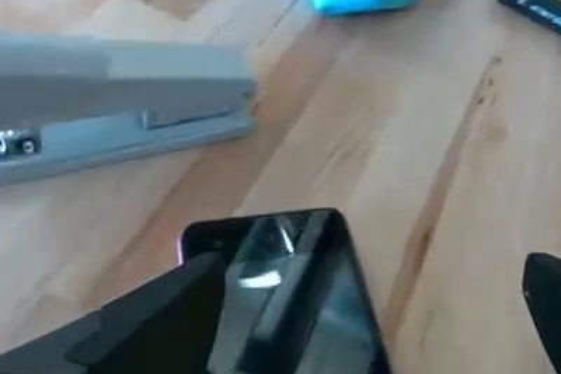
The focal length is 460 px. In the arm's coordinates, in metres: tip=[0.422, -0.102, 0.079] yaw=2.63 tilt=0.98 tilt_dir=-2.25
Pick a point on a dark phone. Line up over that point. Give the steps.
Dark phone: pixel (291, 324)
Where the gripper would land: (306, 359)
Gap right in the image ≈ -0.006 m
Gap up in the image ≈ 0.013 m
Image right, in the arm's axes = (cos(yaw), sin(yaw)) = (cos(2.63), sin(2.63)) = (-0.872, 0.490)
Image up, in the arm's axes = (-sin(yaw), cos(yaw)) = (-0.490, -0.872)
Move = gap right · image right + gap up · image up = -0.006 · (-0.872, 0.490) + 0.013 · (-0.490, -0.872) = (-0.001, -0.014) m
New position = tip + move = (0.422, -0.102) + (-0.001, -0.014) = (0.421, -0.116) m
Length of the move = √((-0.001)² + (-0.014)²) = 0.014 m
Lined up already (within 0.02 m)? 0.014 < 0.02, so yes
